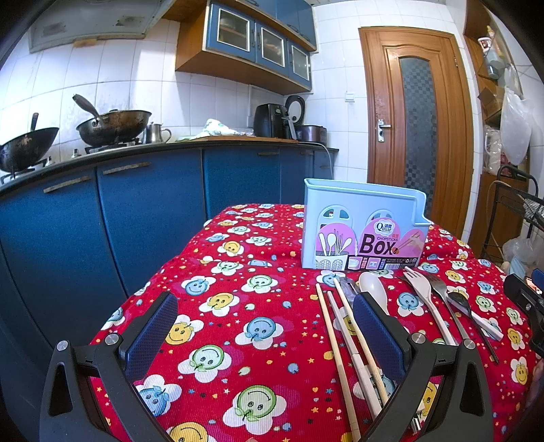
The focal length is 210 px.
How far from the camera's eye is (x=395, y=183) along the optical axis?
4.334 feet

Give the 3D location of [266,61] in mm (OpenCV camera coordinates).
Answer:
(-9, -1087, 1006)

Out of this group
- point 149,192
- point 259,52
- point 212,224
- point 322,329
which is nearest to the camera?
point 322,329

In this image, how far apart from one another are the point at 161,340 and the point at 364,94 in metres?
1.801

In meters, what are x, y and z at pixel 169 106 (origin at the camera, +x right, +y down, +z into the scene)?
(-0.558, -0.726, 0.948)

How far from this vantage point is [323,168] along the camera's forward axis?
1435mm

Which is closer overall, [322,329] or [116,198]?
[322,329]

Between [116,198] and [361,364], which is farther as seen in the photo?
[116,198]

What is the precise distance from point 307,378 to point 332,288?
0.117 metres

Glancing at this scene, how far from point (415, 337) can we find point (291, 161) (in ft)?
3.770

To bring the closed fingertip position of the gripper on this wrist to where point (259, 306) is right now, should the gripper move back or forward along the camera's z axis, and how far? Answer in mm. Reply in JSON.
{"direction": "forward", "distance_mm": 68}

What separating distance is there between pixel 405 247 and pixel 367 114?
1518mm

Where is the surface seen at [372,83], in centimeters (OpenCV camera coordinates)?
(79.6, -113.8, 114.8)

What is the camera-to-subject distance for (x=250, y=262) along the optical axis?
0.996ft

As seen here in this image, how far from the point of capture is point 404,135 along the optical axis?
115.6 centimetres

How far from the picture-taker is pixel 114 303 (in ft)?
1.732

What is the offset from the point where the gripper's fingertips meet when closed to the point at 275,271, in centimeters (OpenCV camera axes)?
(1.1, 1.4, 13.4)

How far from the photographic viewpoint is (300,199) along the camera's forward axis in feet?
4.220

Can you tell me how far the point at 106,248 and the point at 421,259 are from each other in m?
0.777

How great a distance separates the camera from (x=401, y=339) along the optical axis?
0.204 ft

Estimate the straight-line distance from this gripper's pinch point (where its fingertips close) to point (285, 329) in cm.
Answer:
6.7

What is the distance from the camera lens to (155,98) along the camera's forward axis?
867mm

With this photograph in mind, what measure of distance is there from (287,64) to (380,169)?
1043 millimetres

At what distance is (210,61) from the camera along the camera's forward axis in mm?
849

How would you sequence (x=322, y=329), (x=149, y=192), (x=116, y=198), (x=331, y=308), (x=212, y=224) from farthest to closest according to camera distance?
(x=149, y=192), (x=116, y=198), (x=212, y=224), (x=331, y=308), (x=322, y=329)

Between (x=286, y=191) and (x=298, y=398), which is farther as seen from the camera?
(x=286, y=191)

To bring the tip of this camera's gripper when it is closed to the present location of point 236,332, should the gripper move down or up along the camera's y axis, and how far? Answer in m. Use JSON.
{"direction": "down", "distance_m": 0.053}
